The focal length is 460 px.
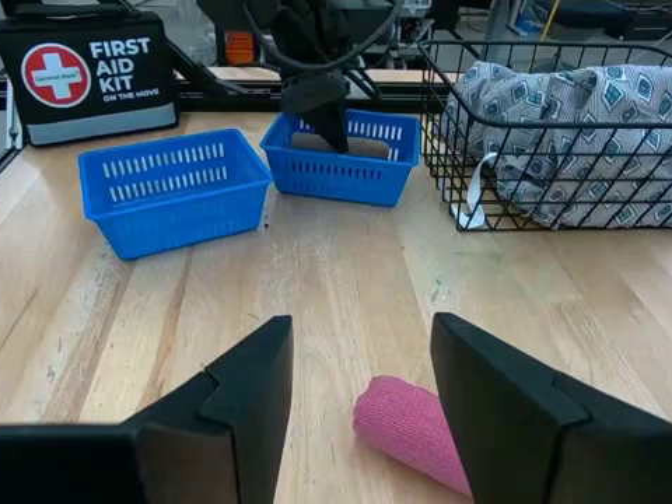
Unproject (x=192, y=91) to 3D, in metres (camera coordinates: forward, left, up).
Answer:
(0.610, 0.195, 0.217)

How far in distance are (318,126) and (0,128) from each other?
0.407m

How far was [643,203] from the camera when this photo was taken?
0.424 metres

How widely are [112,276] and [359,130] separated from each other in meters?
0.302

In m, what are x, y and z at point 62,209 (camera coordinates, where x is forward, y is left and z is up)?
(0.430, 0.266, 0.041)

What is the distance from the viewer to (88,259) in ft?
1.241

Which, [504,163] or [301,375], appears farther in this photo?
[504,163]

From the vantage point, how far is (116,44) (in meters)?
0.492

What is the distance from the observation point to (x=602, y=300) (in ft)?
1.237

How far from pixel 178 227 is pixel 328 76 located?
175 millimetres

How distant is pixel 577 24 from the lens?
250.6cm

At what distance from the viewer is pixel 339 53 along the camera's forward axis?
0.399 m

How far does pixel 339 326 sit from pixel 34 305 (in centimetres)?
23.2

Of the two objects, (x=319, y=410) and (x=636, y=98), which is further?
(x=636, y=98)

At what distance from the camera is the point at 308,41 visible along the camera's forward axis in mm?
382

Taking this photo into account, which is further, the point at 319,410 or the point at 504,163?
the point at 504,163

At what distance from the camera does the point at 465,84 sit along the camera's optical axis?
1.618 ft

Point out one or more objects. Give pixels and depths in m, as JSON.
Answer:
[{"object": "pink roll", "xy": [420, 434], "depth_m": 0.243}]
